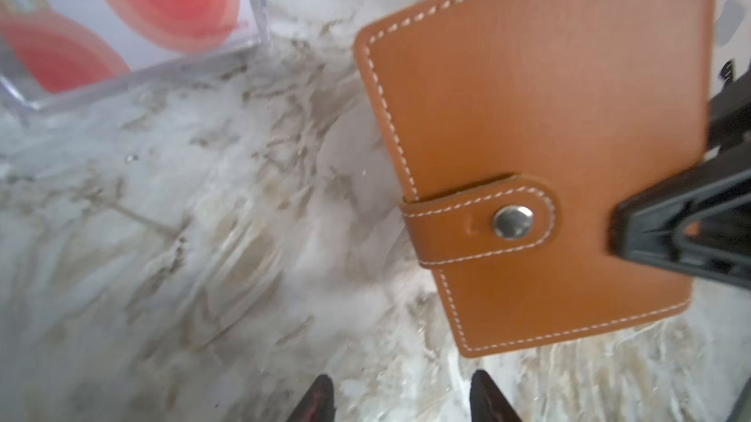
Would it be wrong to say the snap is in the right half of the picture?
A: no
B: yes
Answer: A
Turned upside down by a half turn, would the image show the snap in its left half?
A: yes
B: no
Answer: A
